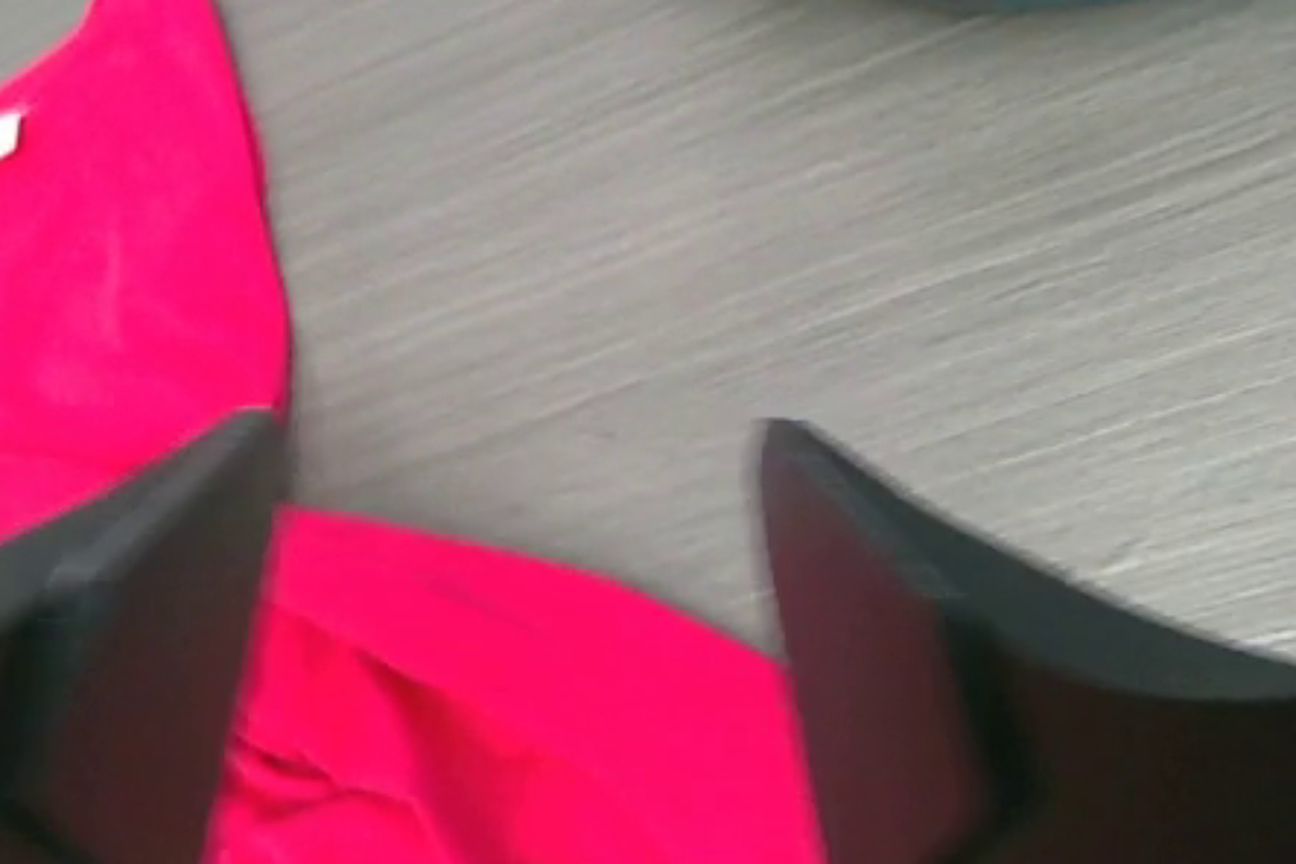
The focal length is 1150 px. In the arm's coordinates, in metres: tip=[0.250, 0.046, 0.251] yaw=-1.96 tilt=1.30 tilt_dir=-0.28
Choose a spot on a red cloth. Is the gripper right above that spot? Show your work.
Red cloth: at (512, 792)
Where the gripper would land: (807, 651)
Error right in the image ≈ -0.091 m
Error up in the image ≈ -0.041 m
Image right, in the arm's axes = (cos(yaw), sin(yaw)) = (cos(-1.96), sin(-1.96)) = (-0.379, -0.925)
Image up, in the arm's axes = (-sin(yaw), cos(yaw)) = (0.925, -0.379)
Move = error right × image right + error up × image up = -0.091 × (-0.379, -0.925) + (-0.041) × (0.925, -0.379) = (-0.003, 0.100) m
New position = tip + move = (0.250, 0.046) + (-0.003, 0.100) = (0.247, 0.146) m
Length of the move = √((-0.003)² + 0.100²) = 0.100 m
Lined up (within 0.02 m)? 0.100 ≥ 0.02, so no
